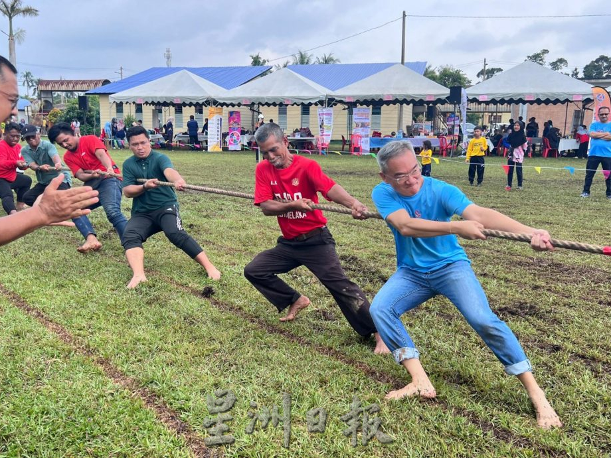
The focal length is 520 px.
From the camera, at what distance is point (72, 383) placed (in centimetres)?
315

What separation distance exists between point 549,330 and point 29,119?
46.5 metres

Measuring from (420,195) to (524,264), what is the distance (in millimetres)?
3349

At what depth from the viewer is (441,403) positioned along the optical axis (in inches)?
120

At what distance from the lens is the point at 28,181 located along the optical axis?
338 inches

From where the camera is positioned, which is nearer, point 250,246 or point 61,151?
point 250,246

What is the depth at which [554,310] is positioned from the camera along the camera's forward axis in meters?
4.53

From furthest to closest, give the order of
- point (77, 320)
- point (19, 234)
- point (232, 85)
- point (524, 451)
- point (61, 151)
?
point (232, 85) → point (61, 151) → point (77, 320) → point (524, 451) → point (19, 234)

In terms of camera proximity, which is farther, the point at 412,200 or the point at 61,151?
the point at 61,151

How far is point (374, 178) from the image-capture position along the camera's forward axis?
1441 centimetres

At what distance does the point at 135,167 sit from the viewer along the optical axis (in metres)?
5.52

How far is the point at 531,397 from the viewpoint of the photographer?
2934 millimetres

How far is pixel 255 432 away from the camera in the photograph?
2.73m

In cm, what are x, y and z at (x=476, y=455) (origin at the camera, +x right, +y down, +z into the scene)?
(85, 113, 259)

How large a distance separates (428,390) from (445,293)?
0.58m

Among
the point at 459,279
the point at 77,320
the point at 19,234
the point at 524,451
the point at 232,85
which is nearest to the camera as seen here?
the point at 19,234

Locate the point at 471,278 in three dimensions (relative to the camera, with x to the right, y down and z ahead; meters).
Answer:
(1.00, 0.30, 3.12)

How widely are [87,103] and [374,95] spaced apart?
21437 mm

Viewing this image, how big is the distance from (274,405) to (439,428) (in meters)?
0.92

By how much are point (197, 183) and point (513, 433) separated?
1135 centimetres

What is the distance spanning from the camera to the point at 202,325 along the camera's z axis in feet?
13.5

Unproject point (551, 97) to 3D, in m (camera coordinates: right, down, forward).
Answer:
(9.09, -4.85, 19.33)

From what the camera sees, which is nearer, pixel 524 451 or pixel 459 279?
pixel 524 451
